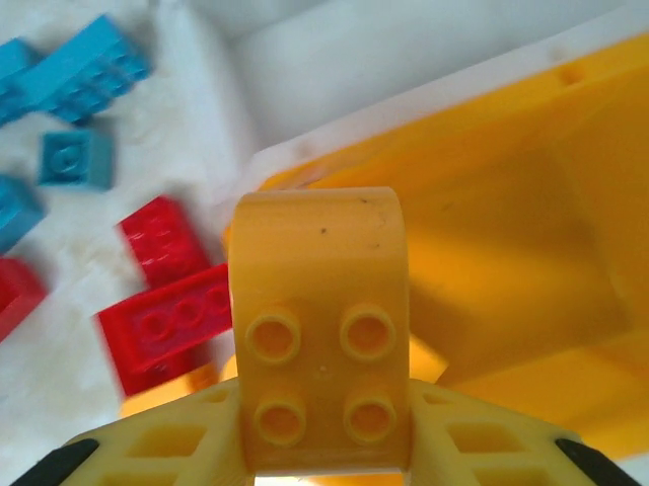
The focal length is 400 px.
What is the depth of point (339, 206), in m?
0.076
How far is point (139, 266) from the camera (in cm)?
21.2
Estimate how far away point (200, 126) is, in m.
0.233
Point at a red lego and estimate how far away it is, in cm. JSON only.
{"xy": [167, 250], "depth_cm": 21.0}
